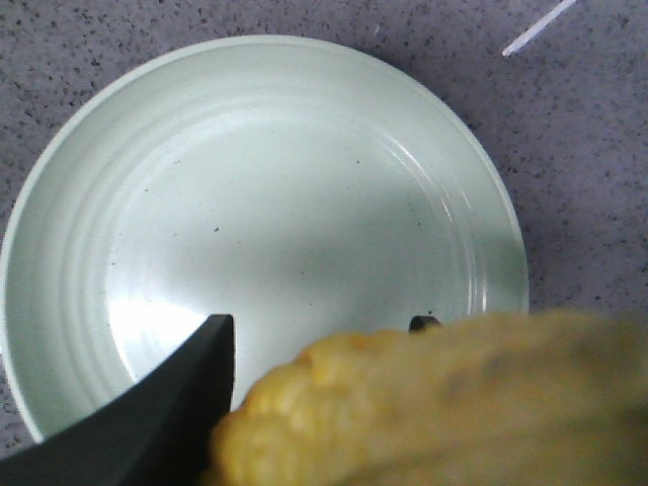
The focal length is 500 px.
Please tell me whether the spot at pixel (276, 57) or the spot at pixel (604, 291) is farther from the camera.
the spot at pixel (604, 291)
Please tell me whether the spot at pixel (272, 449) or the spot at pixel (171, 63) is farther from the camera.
the spot at pixel (171, 63)
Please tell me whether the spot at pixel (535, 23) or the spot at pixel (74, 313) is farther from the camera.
the spot at pixel (535, 23)
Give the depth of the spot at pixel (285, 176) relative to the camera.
8.7 in
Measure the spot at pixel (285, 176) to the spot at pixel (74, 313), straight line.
4.0 in
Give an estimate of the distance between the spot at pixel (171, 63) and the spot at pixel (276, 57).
1.6 in
